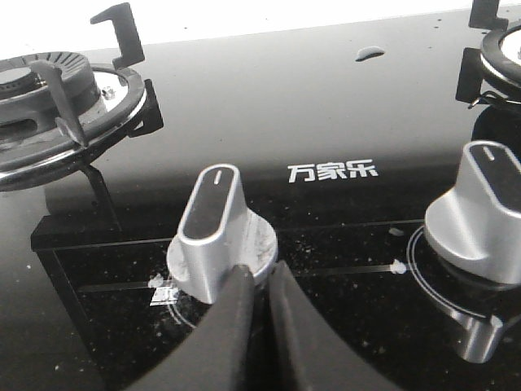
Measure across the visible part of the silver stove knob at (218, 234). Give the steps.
Actual span ≈ 3.9 cm
Edges: (167, 265), (254, 213)
Apparent span = sqrt((254 - 167)^2 + (265 - 213)^2) = 101 px
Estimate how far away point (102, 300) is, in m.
0.165
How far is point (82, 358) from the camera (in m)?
0.145
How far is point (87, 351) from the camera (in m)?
0.147
